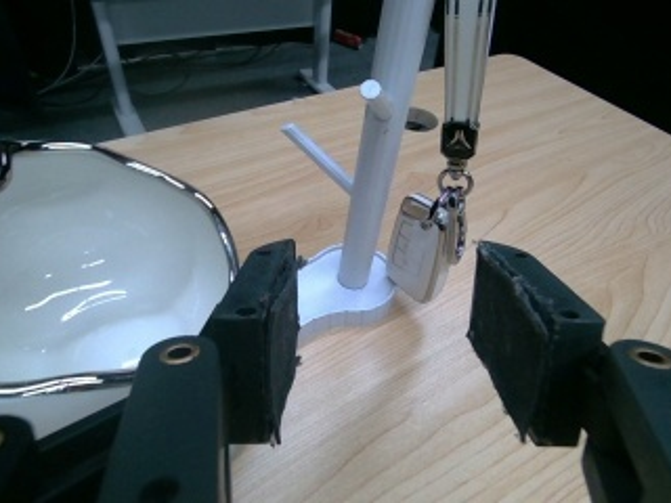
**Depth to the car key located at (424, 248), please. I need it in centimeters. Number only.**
25.2

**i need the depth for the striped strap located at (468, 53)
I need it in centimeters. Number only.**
18.2

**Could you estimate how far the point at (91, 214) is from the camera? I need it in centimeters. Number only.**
23.1

